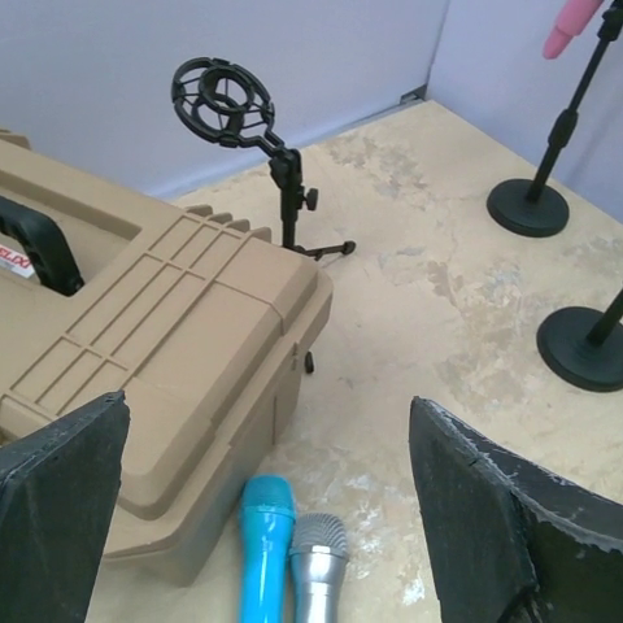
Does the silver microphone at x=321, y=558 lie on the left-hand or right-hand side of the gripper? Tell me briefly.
Confirmed: right.

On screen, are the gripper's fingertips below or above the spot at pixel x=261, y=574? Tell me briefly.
In the image, the gripper's fingertips are above the spot at pixel x=261, y=574.

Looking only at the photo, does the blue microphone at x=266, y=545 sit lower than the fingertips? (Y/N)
Y.

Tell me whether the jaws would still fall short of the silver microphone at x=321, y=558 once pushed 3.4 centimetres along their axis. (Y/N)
Y

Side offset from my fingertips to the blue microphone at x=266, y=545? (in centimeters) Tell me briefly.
Probably 1.8 centimetres left.

